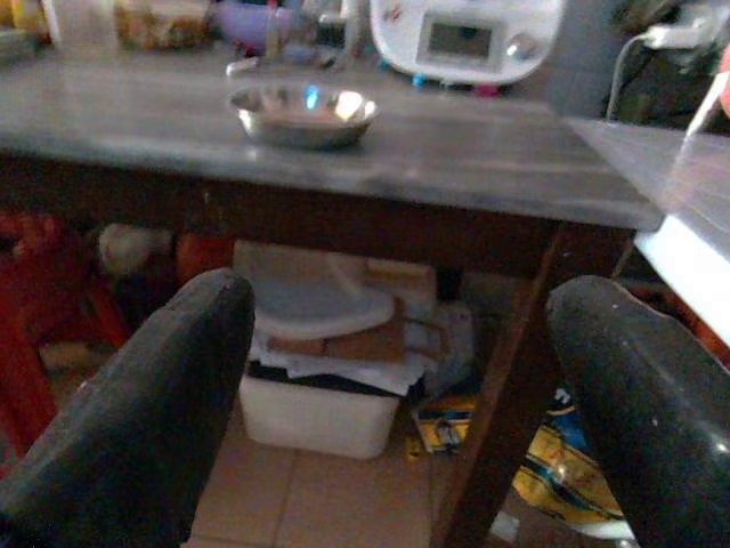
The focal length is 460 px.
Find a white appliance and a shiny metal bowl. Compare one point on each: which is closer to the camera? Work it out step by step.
White appliance: at (445, 40), depth ~ 64.8 cm
Shiny metal bowl: at (275, 109), depth ~ 44.3 cm
Compare the depths: 44.3 < 64.8
Closer to the camera: shiny metal bowl
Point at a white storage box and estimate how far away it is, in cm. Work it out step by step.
Position in the image: (285, 413)
Edge pixels: (243, 408), (389, 429)
Apparent span = sqrt((389 - 243)**2 + (429 - 408)**2) = 148 px
True span ~ 27.3 cm
Depth = focal length * true span / apparent span = 460 * 27.3 / 148 = 84.9 cm
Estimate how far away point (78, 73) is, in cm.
52.6
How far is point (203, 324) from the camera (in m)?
0.076
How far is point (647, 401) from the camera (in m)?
0.068
